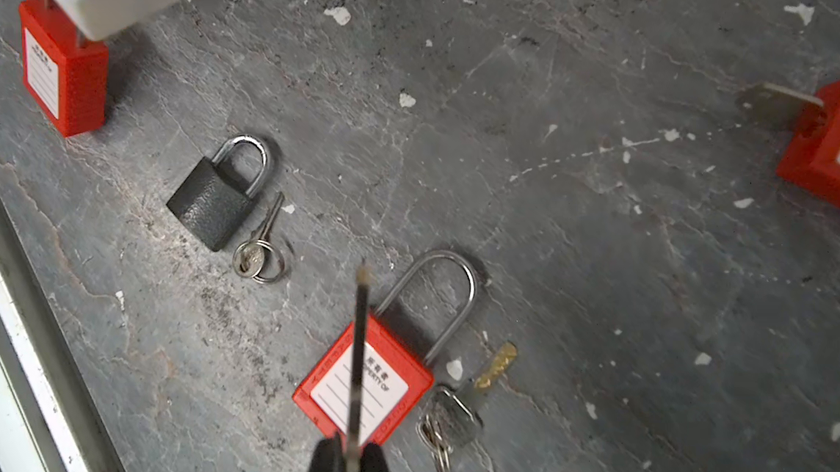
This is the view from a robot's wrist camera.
**Measure the width of the padlock at pixel (210, 205) from the image.**
approximately 3.2 cm

**How much length does the padlock at pixel (210, 205) have?**
approximately 5.1 cm

**What's the range from the camera to the padlock at pixel (210, 205)?**
approximately 22.2 cm

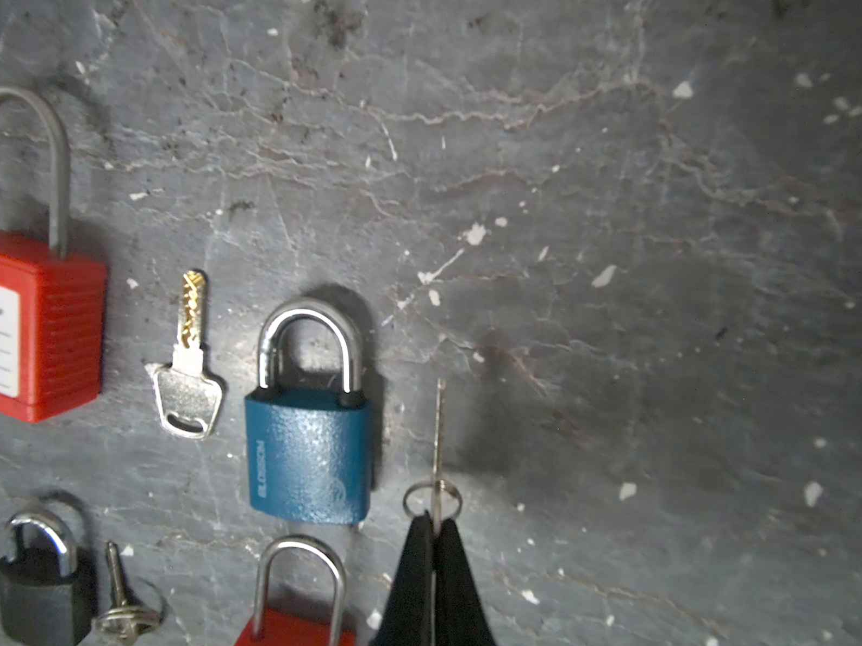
**Measure the width of the blue padlock at pixel (309, 428) from the image.**
approximately 3.7 cm

**How much length does the blue padlock at pixel (309, 428) have?**
approximately 6.3 cm

**What's the range from the camera to the black padlock at pixel (44, 580)?**
approximately 13.2 cm

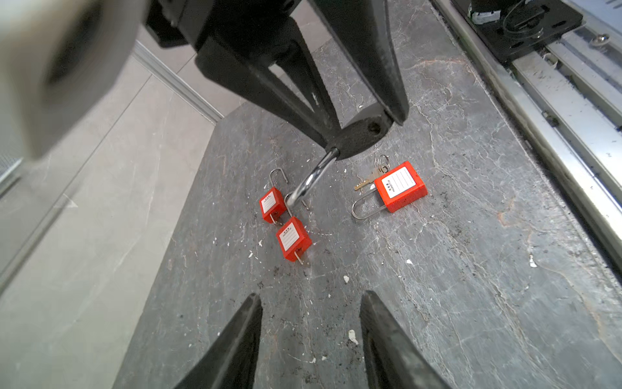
**Measure the width of the lock at pixel (400, 187) from the image.**
approximately 4.1 cm

**How much length does the lock at pixel (400, 187) have?**
approximately 9.1 cm

**What's the range from the camera to the lock at pixel (400, 187)?**
approximately 24.2 cm

